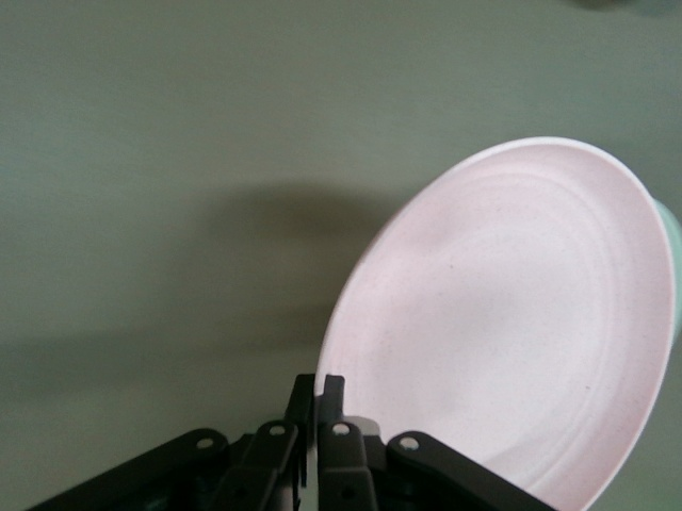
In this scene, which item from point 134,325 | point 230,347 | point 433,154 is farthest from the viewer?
point 433,154

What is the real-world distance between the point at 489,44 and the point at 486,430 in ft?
0.85

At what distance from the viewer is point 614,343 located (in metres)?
0.22

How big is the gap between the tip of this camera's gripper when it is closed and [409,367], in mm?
52

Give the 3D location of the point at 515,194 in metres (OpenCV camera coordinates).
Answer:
(0.074, -0.028, 0.178)

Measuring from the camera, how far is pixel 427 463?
10.3 cm

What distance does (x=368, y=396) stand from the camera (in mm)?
187

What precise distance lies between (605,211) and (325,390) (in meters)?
0.15

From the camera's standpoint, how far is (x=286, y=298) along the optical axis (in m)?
0.28

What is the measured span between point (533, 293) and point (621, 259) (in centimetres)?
4.8

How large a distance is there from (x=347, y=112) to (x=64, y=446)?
0.28 meters

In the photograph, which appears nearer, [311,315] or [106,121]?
[106,121]

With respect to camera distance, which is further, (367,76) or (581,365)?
(367,76)

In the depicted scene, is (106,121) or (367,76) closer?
(106,121)

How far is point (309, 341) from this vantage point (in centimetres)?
29.1

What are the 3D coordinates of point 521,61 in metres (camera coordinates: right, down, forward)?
(0.133, -0.149, 0.307)

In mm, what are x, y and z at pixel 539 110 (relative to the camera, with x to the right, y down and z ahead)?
(152, -117, 318)

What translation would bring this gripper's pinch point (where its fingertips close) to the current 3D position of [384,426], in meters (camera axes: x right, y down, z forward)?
(0.029, 0.016, 0.029)

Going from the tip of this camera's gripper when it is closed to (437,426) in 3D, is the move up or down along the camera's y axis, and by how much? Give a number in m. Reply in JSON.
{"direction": "down", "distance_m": 0.021}

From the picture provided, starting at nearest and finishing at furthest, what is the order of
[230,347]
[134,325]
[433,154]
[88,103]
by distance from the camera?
[88,103] < [134,325] < [230,347] < [433,154]

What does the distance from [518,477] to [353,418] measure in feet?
0.42

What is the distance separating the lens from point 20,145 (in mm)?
220

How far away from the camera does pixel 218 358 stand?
273mm

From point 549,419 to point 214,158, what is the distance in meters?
0.24

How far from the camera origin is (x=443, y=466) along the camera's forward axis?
10.2 centimetres

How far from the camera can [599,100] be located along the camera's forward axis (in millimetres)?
335

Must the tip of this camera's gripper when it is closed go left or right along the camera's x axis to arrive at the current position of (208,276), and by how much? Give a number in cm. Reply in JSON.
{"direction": "left", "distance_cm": 7.6}
